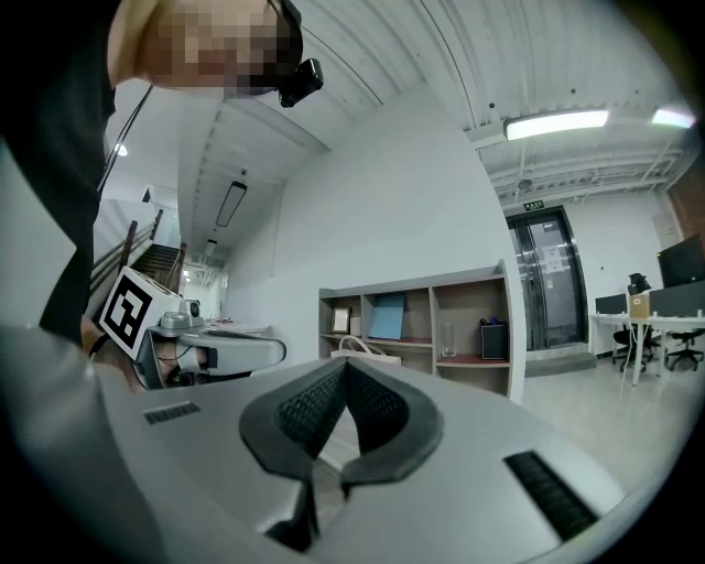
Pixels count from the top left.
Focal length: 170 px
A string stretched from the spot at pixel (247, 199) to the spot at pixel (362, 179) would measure 85.2 inches.
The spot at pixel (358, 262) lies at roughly 38.0 inches from the camera.
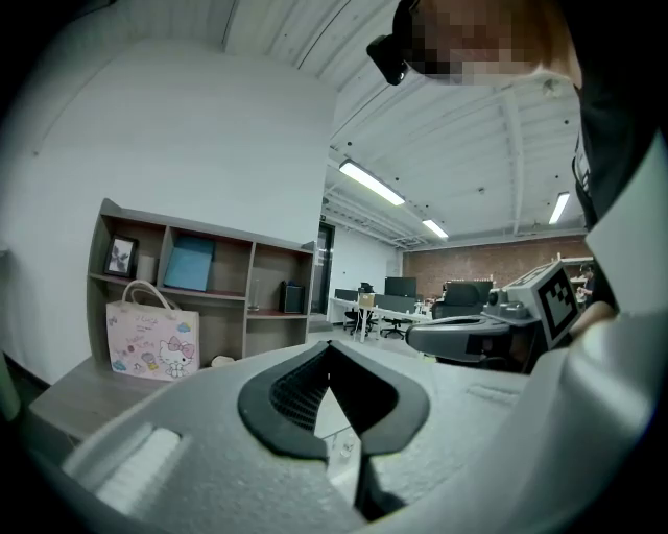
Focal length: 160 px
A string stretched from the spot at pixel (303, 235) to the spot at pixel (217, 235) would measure 16.0 inches.
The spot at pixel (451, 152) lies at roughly 60.2 inches from the camera.
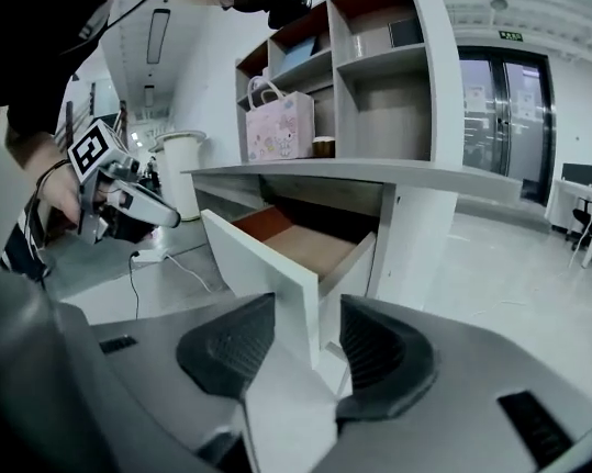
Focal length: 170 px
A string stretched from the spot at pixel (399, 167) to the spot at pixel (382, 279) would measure 5.3 inches.
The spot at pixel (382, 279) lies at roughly 6.7 inches from the camera.
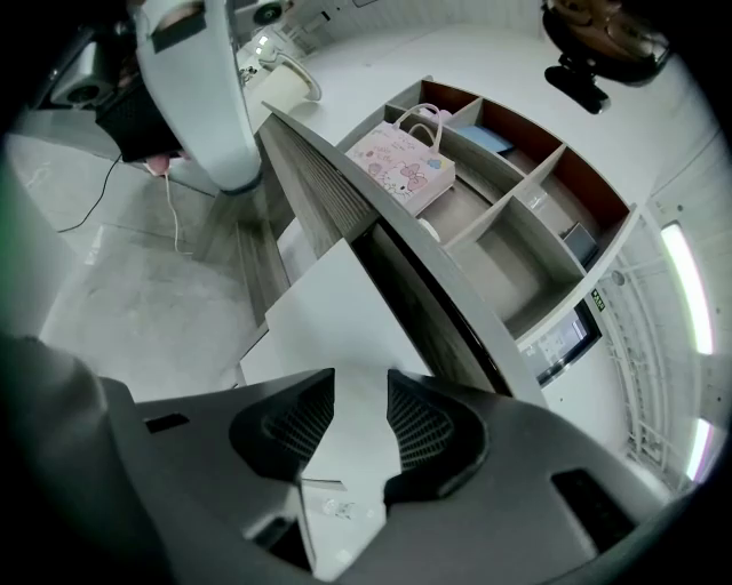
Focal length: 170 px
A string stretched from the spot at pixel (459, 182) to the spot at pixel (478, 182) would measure 2.6 inches.
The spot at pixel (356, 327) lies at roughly 4.7 inches from the camera.
